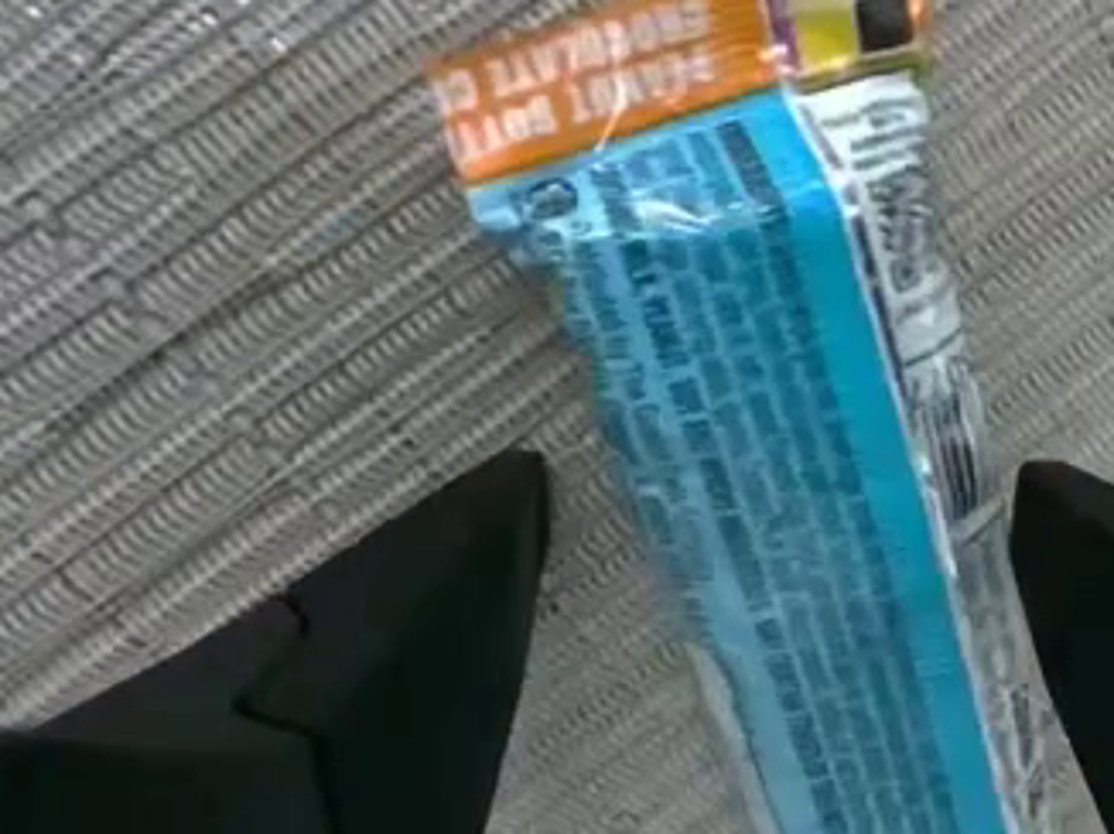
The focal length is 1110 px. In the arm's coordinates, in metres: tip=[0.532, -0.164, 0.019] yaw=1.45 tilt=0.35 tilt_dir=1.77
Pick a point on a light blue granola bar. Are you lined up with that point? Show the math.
Light blue granola bar: at (756, 384)
Where the gripper would land: (798, 518)
Gap right in the image ≈ -0.009 m
Gap up in the image ≈ 0.019 m
Image right, in the arm's axes = (cos(yaw), sin(yaw)) = (cos(1.45), sin(1.45)) = (0.121, 0.993)
Image up, in the arm's axes = (-sin(yaw), cos(yaw)) = (-0.993, 0.121)
Move = gap right × image right + gap up × image up = -0.009 × (0.121, 0.993) + 0.019 × (-0.993, 0.121) = (-0.020, -0.007) m
Target = tip + move = (0.532, -0.164) + (-0.020, -0.007) = (0.512, -0.171) m
Distance to move = √((-0.020)² + (-0.007)²) = 0.021 m
Lined up (within 0.02 m)? 0.021 ≥ 0.02, so no
